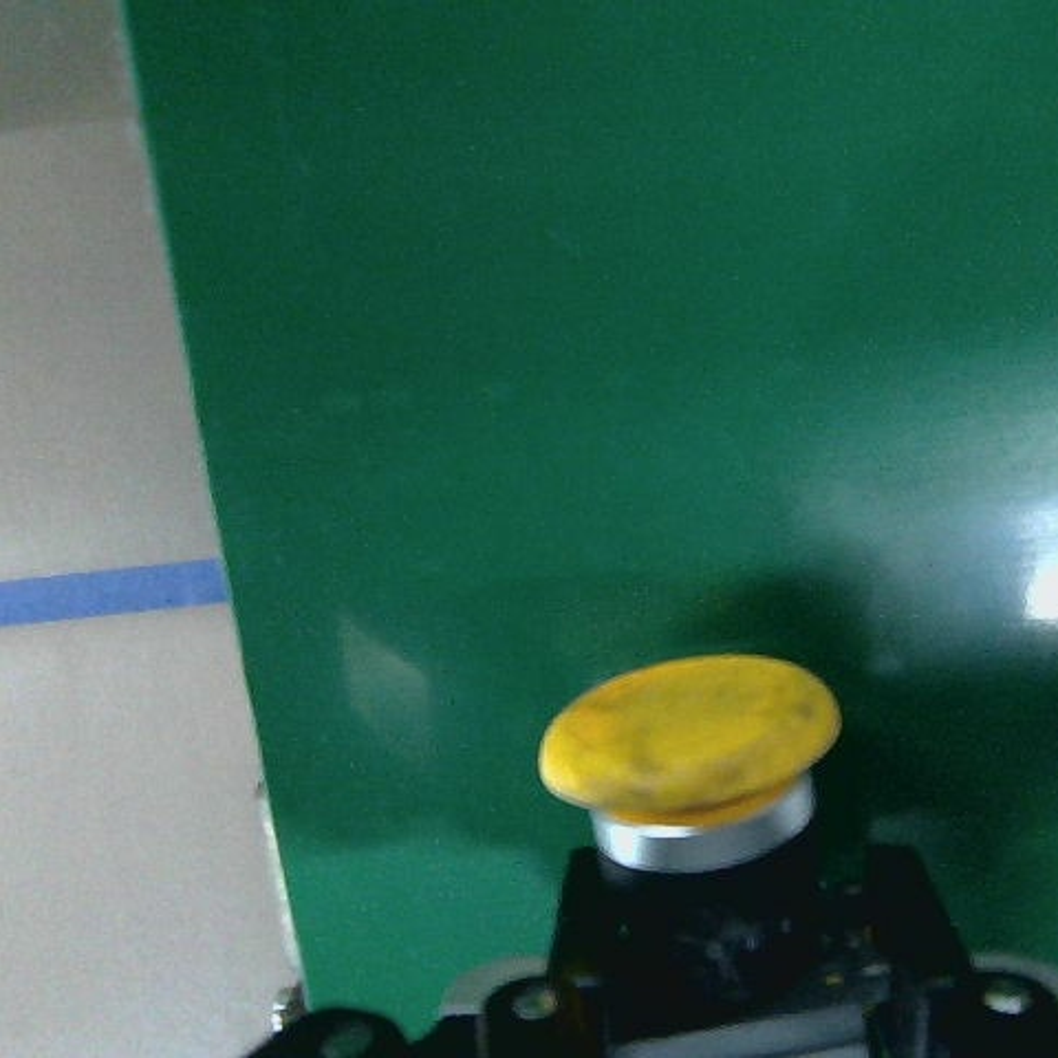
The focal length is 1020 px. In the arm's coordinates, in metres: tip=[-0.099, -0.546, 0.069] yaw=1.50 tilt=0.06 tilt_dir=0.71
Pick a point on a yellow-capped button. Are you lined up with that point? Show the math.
Yellow-capped button: pixel (695, 739)
Spot straight below the gripper: (752, 899)
Gap right in the image ≈ -0.009 m
Gap up in the image ≈ 0.034 m
Image right, in the arm's axes = (cos(yaw), sin(yaw)) = (cos(1.50), sin(1.50)) = (0.071, 0.997)
Image up, in the arm's axes = (-sin(yaw), cos(yaw)) = (-0.997, 0.071)
Move = gap right × image right + gap up × image up = -0.009 × (0.071, 0.997) + 0.034 × (-0.997, 0.071) = (-0.035, -0.007) m
Goal = tip + move = (-0.099, -0.546) + (-0.035, -0.007) = (-0.134, -0.553) m
Distance to move = √((-0.035)² + (-0.007)²) = 0.036 m
Lined up (within 0.02 m)? 0.036 ≥ 0.02, so no
